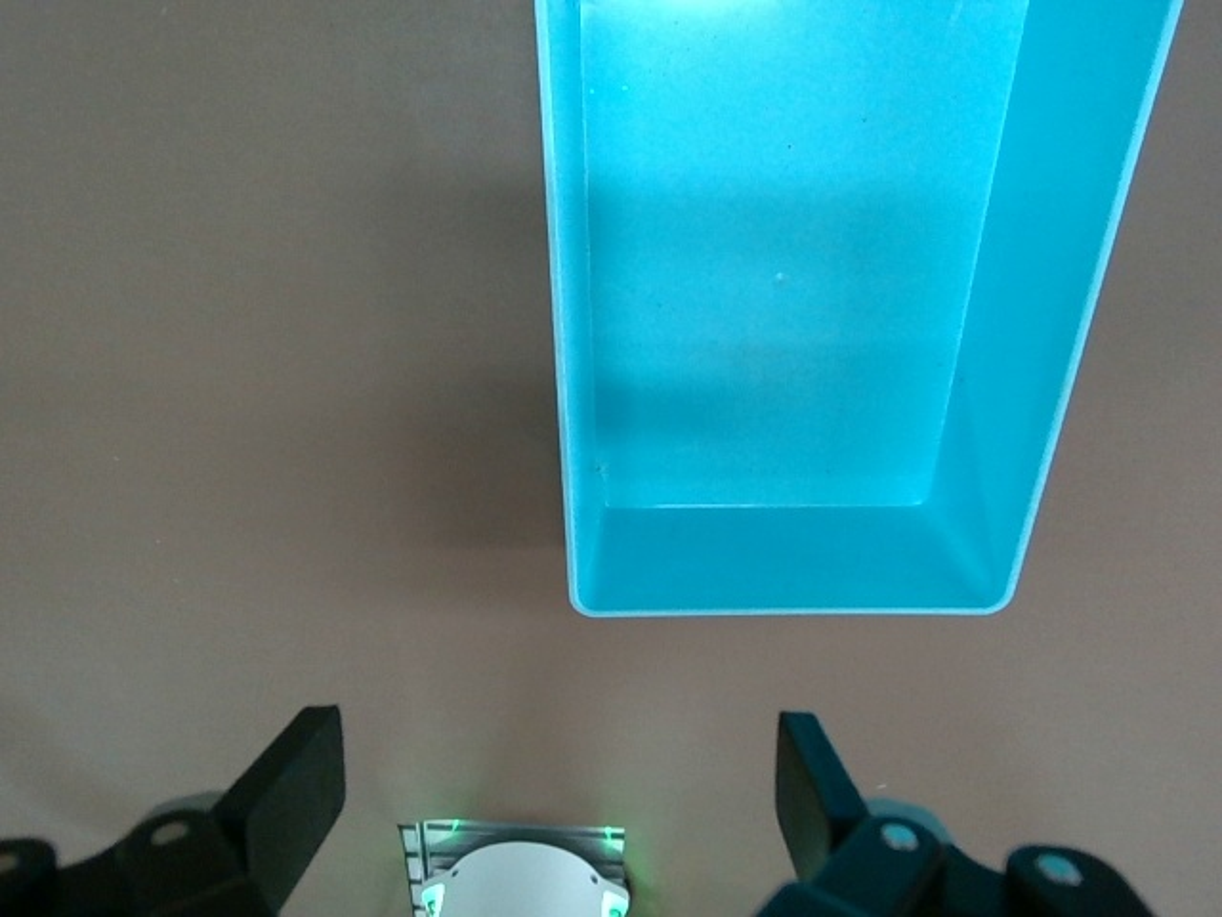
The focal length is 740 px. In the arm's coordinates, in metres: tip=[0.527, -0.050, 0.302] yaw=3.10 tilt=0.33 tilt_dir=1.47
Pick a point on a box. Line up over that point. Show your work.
Box: at (783, 572)
Spot straight below the gripper: (600, 340)
Gap right in the picture ≈ 0.106 m
Gap up in the picture ≈ -0.121 m
Picture right, in the arm's axes = (cos(yaw), sin(yaw)) = (cos(3.10), sin(3.10)) = (-0.999, 0.042)
Picture up, in the arm's axes = (-sin(yaw), cos(yaw)) = (-0.042, -0.999)
Move = gap right × picture right + gap up × picture up = 0.106 × (-0.999, 0.042) + (-0.121) × (-0.042, -0.999) = (-0.101, 0.125) m
Target = tip + move = (0.527, -0.050) + (-0.101, 0.125) = (0.426, 0.075) m
Distance to move = √((-0.101)² + 0.125²) = 0.161 m
Already lined up (within 0.02 m)? 0.161 ≥ 0.02, so no
